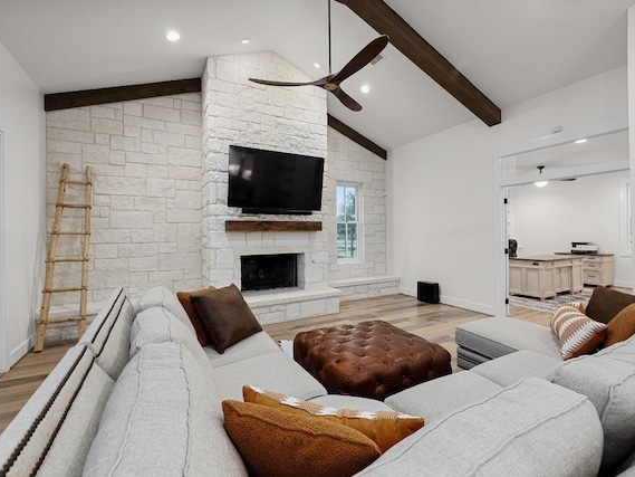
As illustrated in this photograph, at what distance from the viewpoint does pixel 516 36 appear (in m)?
3.37

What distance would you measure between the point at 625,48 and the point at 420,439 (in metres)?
4.24

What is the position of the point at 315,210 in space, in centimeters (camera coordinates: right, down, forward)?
(-2, -41, 501)

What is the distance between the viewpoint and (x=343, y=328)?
2.74 metres

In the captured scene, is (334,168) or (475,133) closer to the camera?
(475,133)

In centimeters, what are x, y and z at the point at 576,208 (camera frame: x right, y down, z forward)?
(581, -67, 734)

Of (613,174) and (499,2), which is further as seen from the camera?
(613,174)

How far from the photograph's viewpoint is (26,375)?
3.05 metres

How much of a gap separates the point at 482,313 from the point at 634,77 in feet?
10.4

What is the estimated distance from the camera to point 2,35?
2969mm

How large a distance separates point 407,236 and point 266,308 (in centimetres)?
308

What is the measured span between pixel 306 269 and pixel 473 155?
2970mm

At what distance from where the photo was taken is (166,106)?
4.68 m

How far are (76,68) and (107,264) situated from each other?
223cm

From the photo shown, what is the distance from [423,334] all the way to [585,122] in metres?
2.95

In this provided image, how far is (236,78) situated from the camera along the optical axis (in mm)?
4496

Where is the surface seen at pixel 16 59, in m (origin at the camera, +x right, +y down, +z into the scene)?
(-2.85, -1.69, 3.33)

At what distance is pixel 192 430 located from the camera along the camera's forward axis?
0.72m

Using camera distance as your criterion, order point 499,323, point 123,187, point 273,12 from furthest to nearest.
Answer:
point 123,187
point 273,12
point 499,323

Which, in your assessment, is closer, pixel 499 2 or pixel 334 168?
pixel 499 2

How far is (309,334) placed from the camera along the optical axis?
8.80ft

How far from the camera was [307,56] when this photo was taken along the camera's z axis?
182 inches

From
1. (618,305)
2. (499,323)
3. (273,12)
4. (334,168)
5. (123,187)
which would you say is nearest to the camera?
(618,305)
